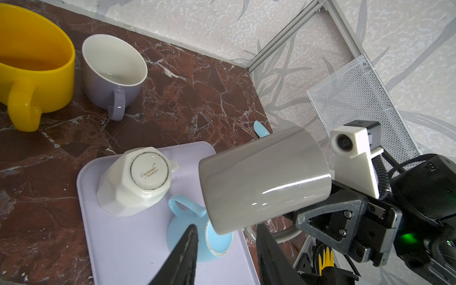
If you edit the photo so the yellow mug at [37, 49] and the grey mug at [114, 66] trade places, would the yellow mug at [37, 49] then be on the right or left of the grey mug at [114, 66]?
Right
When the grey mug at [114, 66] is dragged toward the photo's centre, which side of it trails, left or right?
Left
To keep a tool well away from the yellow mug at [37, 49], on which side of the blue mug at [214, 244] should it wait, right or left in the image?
Right
